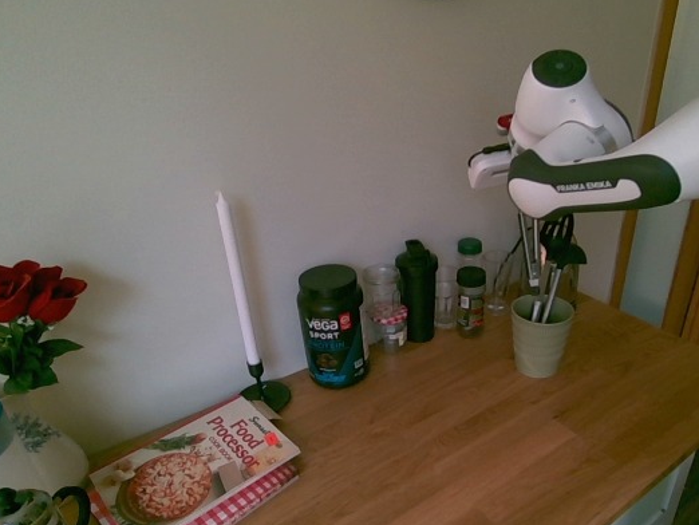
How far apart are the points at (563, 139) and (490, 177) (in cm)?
20.2
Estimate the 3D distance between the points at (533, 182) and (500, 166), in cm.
19.1
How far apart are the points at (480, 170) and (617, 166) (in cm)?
31.9
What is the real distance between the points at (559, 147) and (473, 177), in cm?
21.3
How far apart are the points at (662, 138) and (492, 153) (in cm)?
33.6
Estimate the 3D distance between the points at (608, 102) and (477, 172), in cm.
22.3
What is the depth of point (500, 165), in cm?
84.1
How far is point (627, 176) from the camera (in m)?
0.552
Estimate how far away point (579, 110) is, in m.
0.676
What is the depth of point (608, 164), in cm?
57.0
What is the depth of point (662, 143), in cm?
52.5
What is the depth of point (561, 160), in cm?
66.7
